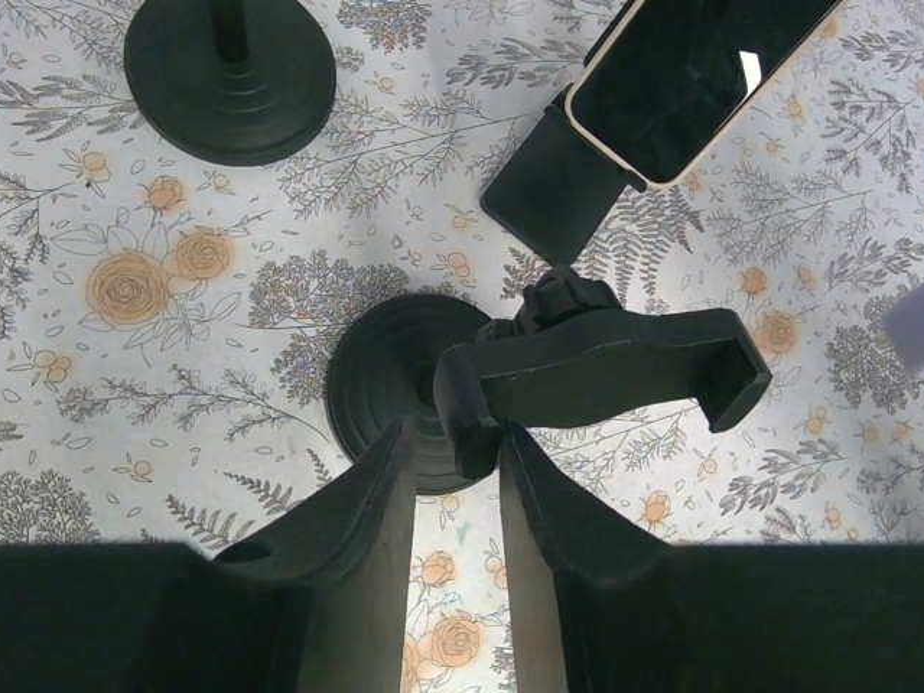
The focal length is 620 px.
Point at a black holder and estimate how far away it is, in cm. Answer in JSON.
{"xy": [230, 58], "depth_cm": 33.0}
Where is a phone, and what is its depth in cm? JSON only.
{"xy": [689, 57], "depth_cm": 29.8}
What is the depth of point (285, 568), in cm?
6.6
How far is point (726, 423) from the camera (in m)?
0.155
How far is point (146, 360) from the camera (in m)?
0.317
